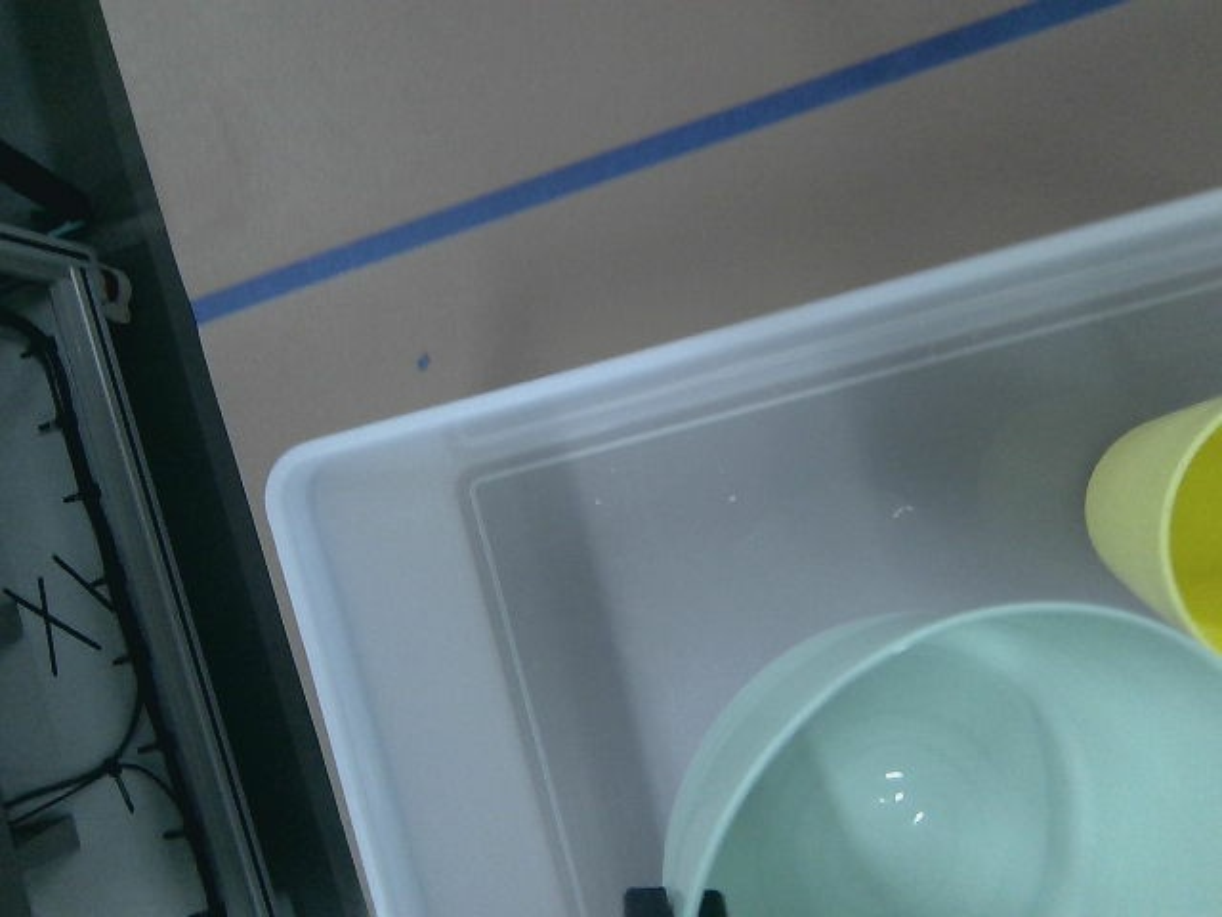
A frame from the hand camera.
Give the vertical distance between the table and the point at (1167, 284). Its height is 0 mm.
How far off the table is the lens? It's 299 mm up.
